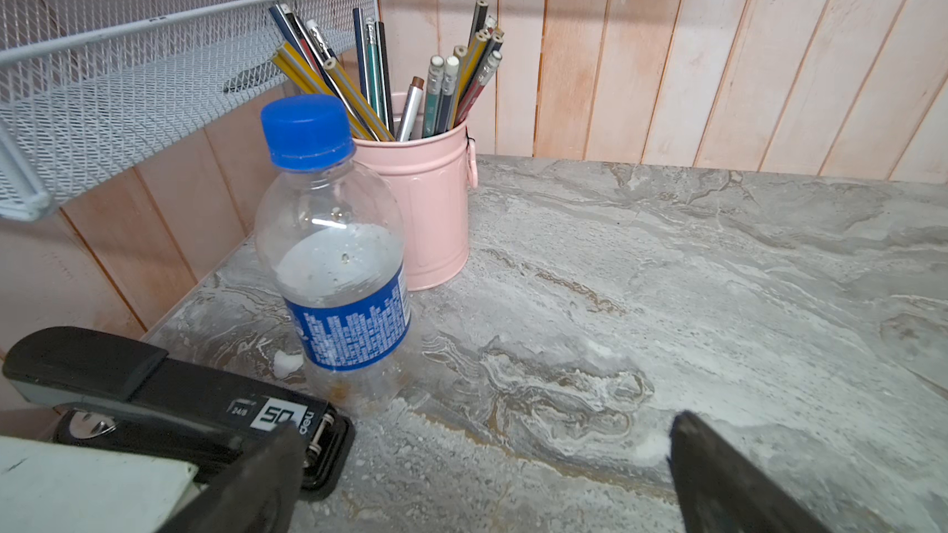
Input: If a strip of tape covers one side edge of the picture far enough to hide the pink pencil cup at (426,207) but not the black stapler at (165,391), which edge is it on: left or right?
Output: Right
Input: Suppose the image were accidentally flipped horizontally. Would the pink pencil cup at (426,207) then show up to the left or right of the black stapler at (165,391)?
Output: Left
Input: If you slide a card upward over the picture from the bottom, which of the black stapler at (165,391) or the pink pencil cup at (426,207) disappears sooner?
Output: The black stapler
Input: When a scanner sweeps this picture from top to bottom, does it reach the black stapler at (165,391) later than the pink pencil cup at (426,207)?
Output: Yes
